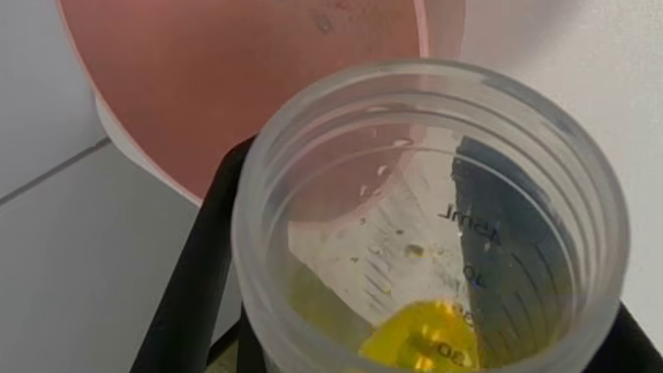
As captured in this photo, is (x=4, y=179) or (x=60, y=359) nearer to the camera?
(x=4, y=179)

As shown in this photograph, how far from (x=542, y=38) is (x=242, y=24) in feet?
0.374

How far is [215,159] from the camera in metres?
0.277

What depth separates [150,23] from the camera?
11.10 inches

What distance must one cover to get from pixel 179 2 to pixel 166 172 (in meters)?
0.067

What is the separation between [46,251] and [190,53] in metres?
0.211

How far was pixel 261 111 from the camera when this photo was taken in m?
0.291

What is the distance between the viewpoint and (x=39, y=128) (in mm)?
385

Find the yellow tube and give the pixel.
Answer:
(429, 284)

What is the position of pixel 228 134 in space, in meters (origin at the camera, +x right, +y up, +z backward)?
(-0.039, 0.020, -0.283)

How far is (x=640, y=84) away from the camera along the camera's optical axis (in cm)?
24.0

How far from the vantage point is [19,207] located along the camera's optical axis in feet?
1.313

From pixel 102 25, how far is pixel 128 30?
1.0 centimetres

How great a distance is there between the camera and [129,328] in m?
0.588

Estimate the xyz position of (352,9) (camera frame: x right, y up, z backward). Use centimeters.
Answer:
(0.7, 6.5, -27.4)

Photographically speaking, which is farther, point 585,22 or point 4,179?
point 4,179

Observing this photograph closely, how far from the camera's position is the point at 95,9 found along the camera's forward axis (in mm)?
268
